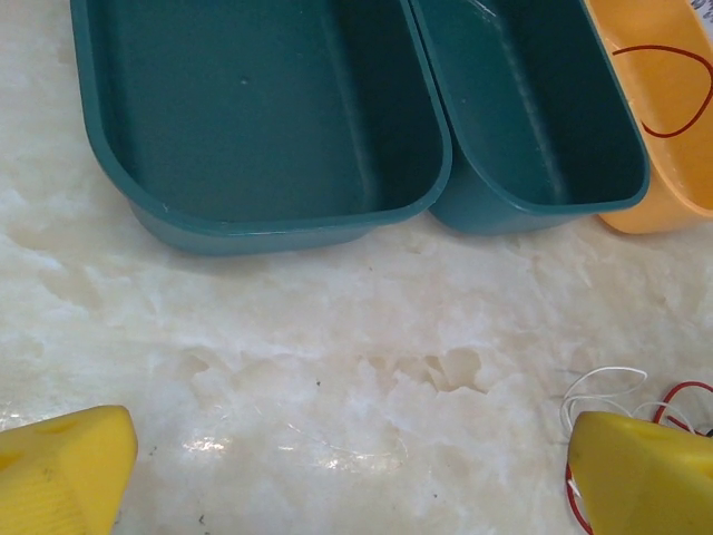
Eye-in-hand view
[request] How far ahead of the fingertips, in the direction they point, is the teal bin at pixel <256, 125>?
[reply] 19.9 centimeters
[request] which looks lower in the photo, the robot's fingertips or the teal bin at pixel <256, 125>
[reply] The robot's fingertips
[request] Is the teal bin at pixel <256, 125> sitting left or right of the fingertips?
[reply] Left
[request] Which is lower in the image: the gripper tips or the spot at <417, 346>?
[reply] The gripper tips
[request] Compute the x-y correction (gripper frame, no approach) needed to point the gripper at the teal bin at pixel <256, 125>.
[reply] Left: 5.7 centimeters, then up: 3.6 centimeters
